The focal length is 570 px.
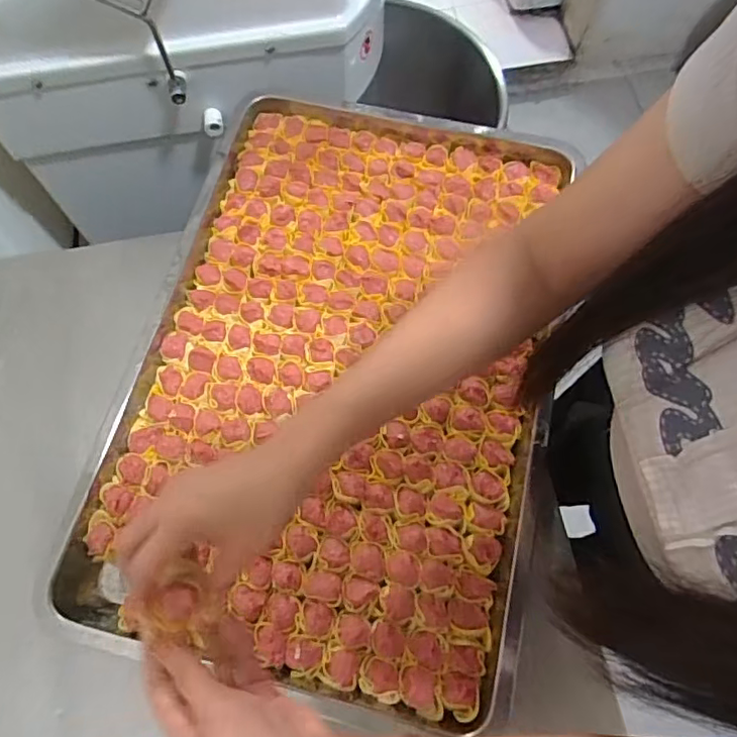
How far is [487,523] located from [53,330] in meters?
0.473

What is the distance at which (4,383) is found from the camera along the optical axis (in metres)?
0.565

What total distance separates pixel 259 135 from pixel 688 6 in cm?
138.4

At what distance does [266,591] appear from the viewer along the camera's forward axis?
472 millimetres

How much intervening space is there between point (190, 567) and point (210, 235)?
1.213 feet

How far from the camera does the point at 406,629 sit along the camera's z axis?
0.465 metres

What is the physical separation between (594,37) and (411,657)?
5.381 ft

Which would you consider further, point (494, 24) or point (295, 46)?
point (494, 24)

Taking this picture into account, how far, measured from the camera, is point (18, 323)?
0.577 meters

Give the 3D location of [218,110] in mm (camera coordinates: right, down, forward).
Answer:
(-190, -326, 715)

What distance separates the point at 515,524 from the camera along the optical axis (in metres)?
0.501

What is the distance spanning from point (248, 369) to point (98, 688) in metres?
0.305

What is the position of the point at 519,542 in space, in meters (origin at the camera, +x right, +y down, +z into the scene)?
(0.130, 0.151, 0.498)

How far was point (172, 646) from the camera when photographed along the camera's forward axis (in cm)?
34.4

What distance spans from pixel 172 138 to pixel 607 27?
4.194 ft

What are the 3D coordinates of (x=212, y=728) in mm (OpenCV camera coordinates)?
(-85, 195, 306)

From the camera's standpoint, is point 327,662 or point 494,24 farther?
point 494,24

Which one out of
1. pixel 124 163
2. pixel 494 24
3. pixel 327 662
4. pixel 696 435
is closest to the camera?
pixel 696 435

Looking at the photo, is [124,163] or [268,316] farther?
[124,163]

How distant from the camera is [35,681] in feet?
1.560

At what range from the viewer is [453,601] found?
47.9cm

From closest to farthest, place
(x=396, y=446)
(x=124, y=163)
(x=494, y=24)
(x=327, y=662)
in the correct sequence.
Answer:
(x=327, y=662)
(x=396, y=446)
(x=124, y=163)
(x=494, y=24)

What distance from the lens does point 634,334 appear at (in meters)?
0.270
